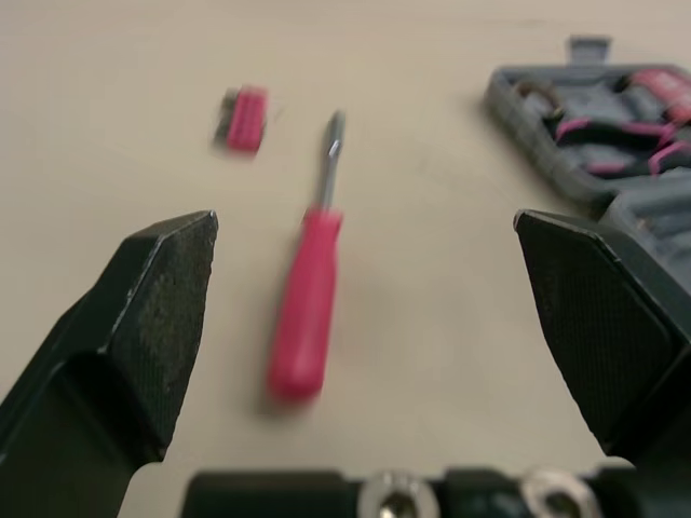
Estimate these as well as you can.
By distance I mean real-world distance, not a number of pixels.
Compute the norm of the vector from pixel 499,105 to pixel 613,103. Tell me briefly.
Approximately 3.7 inches.
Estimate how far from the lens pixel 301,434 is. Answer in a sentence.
It's about 5.2 inches away.
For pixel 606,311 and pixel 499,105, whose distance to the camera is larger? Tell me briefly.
Pixel 499,105.
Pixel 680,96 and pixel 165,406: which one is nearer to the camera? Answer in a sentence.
That's pixel 165,406.
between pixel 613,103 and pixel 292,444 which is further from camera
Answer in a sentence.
Pixel 613,103 is more distant.
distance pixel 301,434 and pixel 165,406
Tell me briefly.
roughly 2.9 inches
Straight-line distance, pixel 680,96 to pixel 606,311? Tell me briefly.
About 12.8 inches apart.
